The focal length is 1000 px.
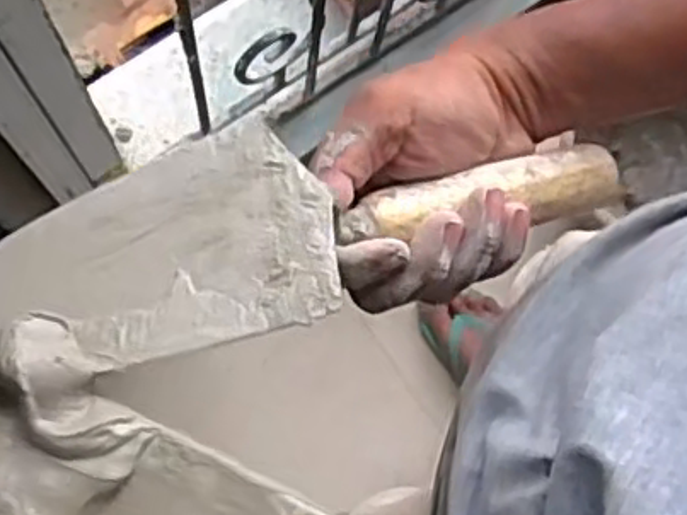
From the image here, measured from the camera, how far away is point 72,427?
34.3cm

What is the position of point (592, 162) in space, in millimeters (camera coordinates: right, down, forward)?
(113, -43, 465)

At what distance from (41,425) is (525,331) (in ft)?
0.655

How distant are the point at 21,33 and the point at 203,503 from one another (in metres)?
0.382

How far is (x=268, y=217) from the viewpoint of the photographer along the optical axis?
38.3 centimetres

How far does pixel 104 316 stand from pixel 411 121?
5.92 inches

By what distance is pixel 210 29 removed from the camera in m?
1.343

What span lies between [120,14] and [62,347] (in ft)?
4.268

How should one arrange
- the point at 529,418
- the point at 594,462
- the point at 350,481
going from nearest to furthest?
the point at 594,462, the point at 529,418, the point at 350,481

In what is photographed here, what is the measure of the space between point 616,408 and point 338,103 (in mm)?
1067

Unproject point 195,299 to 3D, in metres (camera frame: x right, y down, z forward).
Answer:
(-0.055, 0.015, 0.367)

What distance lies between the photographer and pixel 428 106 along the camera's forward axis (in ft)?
1.377

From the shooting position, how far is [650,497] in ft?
0.913

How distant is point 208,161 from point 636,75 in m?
0.195

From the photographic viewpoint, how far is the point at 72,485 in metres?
0.338

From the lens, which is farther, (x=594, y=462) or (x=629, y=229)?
(x=629, y=229)

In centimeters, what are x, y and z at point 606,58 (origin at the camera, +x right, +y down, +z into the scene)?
(11.5, -8.7, 44.5)

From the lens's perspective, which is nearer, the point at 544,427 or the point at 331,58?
the point at 544,427

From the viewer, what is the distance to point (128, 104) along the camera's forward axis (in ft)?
4.344

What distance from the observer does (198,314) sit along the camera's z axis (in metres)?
0.364

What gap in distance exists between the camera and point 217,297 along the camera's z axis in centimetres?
36.7

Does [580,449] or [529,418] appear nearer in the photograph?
[580,449]

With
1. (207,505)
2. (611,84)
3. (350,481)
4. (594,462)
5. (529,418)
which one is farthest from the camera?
(350,481)
